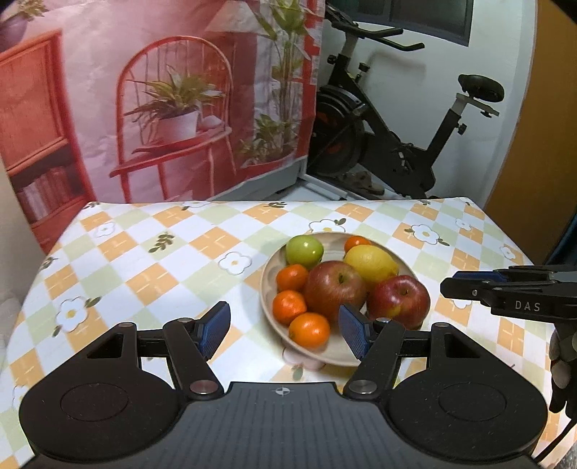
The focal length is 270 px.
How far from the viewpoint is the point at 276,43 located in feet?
2.71

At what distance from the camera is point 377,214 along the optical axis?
471 mm

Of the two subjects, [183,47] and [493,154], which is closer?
[183,47]

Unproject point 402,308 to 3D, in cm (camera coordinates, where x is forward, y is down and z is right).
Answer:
(24.3, 6.4, 11.8)

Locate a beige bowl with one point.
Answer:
(269, 285)

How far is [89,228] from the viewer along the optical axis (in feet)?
1.29

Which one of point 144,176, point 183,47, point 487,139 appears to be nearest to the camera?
point 183,47

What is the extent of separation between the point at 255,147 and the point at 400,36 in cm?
101.4

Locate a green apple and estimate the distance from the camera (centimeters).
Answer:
[304,249], 32.2 centimeters

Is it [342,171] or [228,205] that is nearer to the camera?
[228,205]

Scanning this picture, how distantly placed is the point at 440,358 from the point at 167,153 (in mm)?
859

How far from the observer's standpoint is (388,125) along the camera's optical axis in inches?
52.77

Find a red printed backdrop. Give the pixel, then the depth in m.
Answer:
(162,108), 0.658 m

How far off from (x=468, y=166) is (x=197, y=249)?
1440mm

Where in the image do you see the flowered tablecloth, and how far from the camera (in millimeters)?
[144,274], 327 millimeters

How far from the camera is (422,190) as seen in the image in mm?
1161

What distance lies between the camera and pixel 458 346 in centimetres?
7.5

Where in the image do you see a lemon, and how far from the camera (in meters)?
[371,262], 0.293 meters

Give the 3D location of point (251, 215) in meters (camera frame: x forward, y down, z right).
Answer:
(0.444, -0.047, -0.052)

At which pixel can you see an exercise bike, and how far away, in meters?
[393, 139], 0.956 meters

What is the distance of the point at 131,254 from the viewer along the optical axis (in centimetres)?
35.5

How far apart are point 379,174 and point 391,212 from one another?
908 millimetres

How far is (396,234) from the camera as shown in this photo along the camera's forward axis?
1.402ft
